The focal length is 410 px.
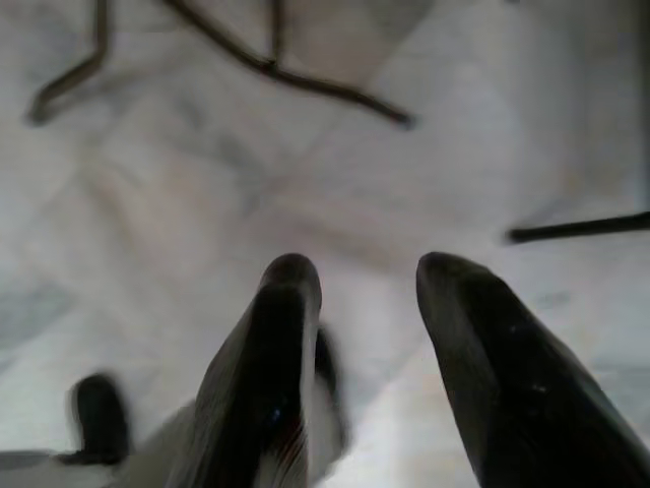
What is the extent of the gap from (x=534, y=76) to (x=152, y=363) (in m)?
0.866

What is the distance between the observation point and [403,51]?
0.789 meters

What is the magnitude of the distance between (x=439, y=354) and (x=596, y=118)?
0.907m

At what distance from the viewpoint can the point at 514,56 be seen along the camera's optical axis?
79.9cm

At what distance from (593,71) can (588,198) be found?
0.261 metres

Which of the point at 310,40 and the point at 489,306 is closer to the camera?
the point at 489,306

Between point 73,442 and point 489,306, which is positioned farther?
point 73,442

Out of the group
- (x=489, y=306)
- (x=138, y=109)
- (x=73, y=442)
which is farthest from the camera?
(x=138, y=109)

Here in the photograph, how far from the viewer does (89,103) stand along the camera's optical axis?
2.540ft

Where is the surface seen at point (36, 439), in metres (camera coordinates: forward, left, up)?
(0.618, 0.434, -0.295)

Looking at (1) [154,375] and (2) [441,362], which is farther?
(1) [154,375]

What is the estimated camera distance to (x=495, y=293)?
72 mm

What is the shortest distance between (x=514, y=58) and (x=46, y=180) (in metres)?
0.917

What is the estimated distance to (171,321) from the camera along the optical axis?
645mm

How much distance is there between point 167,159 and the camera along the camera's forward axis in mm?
739

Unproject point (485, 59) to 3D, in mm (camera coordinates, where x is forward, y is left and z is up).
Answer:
(795, -316, 359)

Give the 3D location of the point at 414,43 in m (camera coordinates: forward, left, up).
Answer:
(0.792, -0.176, 0.389)

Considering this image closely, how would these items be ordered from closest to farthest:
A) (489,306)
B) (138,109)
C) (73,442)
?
1. (489,306)
2. (73,442)
3. (138,109)

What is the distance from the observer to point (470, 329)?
0.220 ft

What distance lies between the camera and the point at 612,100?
79.7 centimetres

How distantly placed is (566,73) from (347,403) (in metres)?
0.748

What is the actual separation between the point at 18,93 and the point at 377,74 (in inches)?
27.12

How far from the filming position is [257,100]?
0.756 metres
